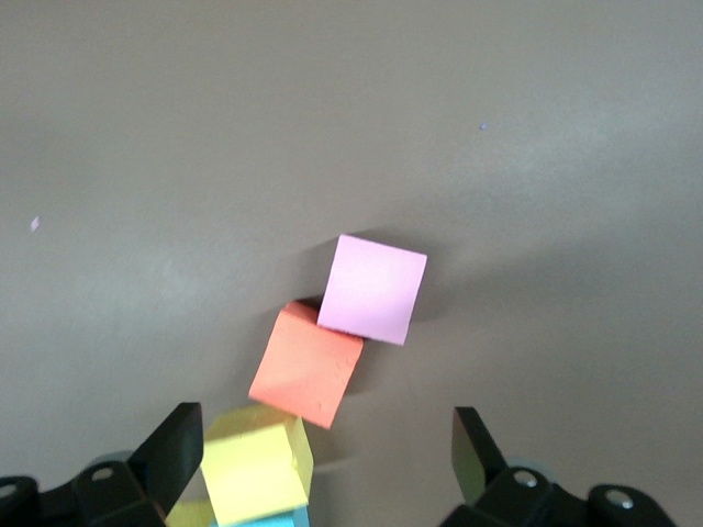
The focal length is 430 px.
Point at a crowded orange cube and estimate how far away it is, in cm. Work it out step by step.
Pixel: (307, 363)
Endpoints: (287, 412), (322, 327)
Size in pixels = √((322 - 287)² + (412 - 327)²) = 92 px
Physical size ≈ 6.3 cm
Depth = focal length × physical size / size in pixels = 430 × 6.3 / 92 = 29.4 cm
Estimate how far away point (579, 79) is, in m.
0.334
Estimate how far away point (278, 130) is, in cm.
33.2
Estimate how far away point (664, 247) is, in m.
0.342
